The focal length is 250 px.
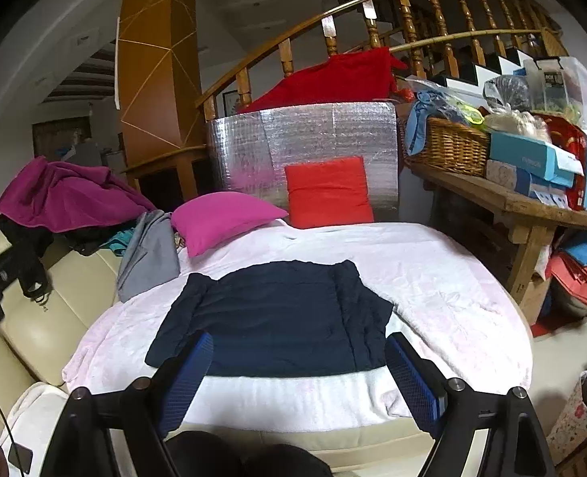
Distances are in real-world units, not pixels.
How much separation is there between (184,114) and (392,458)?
1522 mm

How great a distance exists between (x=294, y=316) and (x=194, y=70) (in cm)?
147.4

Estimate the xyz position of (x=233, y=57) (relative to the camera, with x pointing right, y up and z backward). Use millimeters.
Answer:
(-1129, 3443, -3616)

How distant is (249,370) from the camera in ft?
1.26

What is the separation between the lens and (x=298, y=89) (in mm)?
1107

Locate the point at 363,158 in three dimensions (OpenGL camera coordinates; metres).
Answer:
(0.362, 0.424, -1.205)

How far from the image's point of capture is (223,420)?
1.081 feet

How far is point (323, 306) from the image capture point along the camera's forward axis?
19.26 inches

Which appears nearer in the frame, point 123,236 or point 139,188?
point 123,236

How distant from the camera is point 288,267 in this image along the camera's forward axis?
606mm

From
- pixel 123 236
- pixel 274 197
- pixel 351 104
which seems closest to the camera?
pixel 123 236

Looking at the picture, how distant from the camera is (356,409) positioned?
1.074ft

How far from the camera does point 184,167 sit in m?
1.11

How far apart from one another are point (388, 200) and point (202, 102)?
1.20 m

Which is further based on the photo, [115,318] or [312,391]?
[115,318]

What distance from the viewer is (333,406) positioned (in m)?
0.34

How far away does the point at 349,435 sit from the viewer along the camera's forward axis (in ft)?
1.01

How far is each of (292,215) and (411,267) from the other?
2.072 ft

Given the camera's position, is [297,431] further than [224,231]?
No

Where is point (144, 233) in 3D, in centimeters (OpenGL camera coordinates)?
(-61.0, 3.2, -87.7)

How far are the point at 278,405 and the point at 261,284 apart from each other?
0.28 meters

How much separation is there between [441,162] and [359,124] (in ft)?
1.60

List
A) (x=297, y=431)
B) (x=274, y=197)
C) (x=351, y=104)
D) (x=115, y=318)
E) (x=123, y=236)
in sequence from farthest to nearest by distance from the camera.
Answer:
1. (x=274, y=197)
2. (x=351, y=104)
3. (x=123, y=236)
4. (x=115, y=318)
5. (x=297, y=431)
